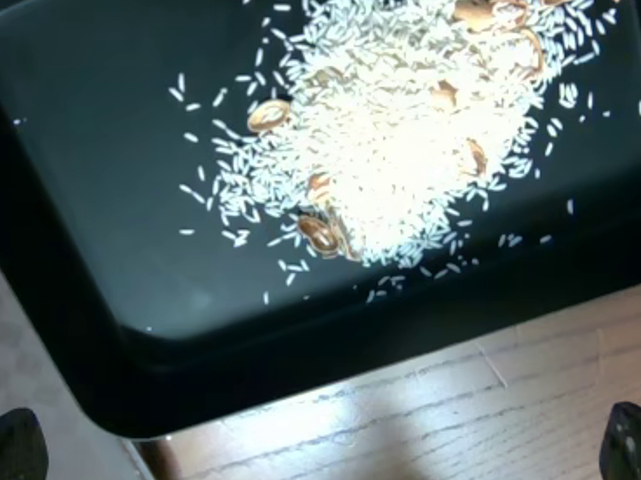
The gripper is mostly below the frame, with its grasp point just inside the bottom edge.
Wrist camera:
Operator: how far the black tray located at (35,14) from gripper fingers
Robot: around 0.206 m
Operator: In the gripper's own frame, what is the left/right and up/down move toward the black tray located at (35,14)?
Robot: 0.108 m to the left, 0.064 m up
